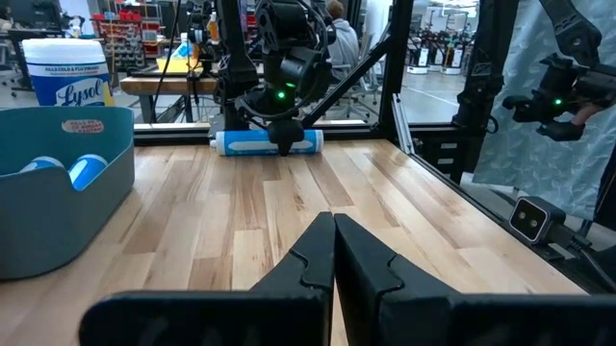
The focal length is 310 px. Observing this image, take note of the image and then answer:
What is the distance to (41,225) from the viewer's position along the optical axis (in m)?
0.294

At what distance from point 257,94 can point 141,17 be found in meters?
5.119

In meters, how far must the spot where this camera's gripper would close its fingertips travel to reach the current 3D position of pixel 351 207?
0.360

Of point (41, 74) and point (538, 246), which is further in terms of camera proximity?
point (41, 74)

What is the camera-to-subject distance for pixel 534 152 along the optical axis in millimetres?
2127

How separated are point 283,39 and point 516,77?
2.223 meters

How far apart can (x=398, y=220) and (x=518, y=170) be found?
2.243m

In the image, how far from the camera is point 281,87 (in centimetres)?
54.6

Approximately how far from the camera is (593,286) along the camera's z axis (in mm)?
322

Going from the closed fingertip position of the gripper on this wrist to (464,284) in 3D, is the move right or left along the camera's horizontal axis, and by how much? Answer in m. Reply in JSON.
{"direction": "right", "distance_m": 0.150}

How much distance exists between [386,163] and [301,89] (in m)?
0.236

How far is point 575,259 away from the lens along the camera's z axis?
36.9 cm

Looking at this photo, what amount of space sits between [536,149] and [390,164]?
6.748 ft

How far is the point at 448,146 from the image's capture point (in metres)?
0.797

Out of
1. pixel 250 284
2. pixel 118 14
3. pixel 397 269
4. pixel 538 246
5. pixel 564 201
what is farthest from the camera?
pixel 118 14

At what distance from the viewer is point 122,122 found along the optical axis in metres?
0.492

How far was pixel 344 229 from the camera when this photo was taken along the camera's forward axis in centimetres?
9.1

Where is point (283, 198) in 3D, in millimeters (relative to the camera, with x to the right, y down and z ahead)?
(-41, 35, 481)

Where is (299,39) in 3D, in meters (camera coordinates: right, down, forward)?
(-0.017, -0.223, 0.510)

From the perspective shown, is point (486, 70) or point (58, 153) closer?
point (58, 153)

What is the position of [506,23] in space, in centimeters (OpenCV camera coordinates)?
(44.8, -34.8, 70.3)

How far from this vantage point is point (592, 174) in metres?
1.789

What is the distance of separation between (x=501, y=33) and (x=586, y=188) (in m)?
1.676

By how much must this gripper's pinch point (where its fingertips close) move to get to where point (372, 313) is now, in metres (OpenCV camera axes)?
(0.003, 0.009, -0.046)

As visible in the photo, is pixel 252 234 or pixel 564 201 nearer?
pixel 252 234

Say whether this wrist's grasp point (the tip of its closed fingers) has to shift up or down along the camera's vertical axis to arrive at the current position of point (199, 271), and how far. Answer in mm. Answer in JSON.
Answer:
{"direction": "down", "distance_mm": 83}

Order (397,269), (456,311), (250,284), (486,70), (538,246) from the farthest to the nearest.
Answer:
(486,70), (538,246), (250,284), (397,269), (456,311)
